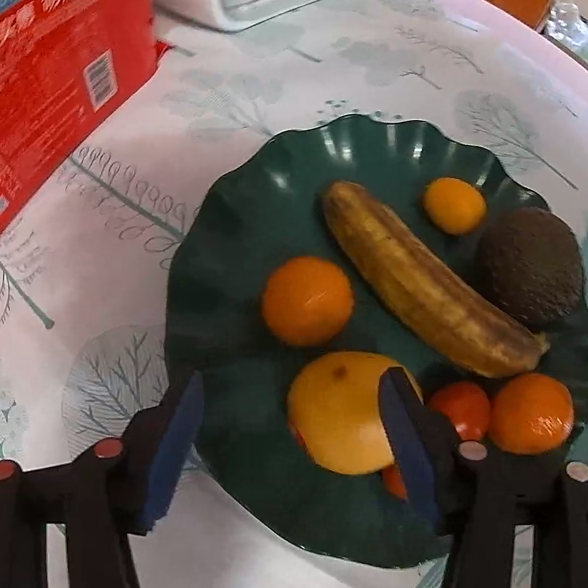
Which is closer to the camera if you compare the avocado and the dark green plate? avocado
In this picture, how far from the camera is the small orange fruit near <306, 305>? Measure in inches. Roughly is fine. Digits only. 6
Kindly provide the distance between the small orange fruit near <306, 305> and the avocado near <527, 263>. Measure in inches. Roughly is fine. Digits only. 4
